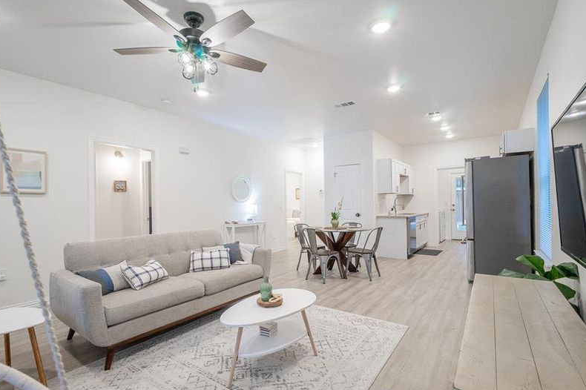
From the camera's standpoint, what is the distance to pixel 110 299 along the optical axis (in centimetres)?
227

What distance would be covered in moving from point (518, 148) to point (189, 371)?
4.58 metres

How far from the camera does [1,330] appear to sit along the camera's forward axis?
1.77 metres

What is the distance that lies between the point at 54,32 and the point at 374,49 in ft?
9.94

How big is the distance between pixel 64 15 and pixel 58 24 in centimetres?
19

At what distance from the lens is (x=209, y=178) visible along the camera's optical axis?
5582 mm

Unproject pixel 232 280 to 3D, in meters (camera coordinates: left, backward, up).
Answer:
(0.65, -3.01, -0.92)

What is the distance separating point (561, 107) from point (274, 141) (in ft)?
18.7

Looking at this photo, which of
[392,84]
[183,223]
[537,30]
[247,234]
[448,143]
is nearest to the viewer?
[537,30]

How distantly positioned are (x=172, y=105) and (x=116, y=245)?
8.57ft

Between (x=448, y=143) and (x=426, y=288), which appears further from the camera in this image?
(x=448, y=143)

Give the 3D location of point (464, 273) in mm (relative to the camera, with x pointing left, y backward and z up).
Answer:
(-2770, -4648, -1286)

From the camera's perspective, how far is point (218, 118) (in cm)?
531

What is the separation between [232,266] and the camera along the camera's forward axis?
332 centimetres

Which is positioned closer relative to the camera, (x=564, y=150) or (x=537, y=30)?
(x=564, y=150)

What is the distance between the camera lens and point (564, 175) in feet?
5.40

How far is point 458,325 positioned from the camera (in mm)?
2757

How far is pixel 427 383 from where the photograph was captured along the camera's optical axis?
1919 millimetres

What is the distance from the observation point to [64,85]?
147 inches

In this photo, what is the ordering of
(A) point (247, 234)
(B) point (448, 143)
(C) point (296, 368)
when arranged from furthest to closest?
1. (B) point (448, 143)
2. (A) point (247, 234)
3. (C) point (296, 368)

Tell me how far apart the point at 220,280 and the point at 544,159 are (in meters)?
3.67

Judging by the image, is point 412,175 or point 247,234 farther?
point 412,175

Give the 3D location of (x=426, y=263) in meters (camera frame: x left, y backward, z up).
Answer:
(-2.54, -5.46, -1.32)
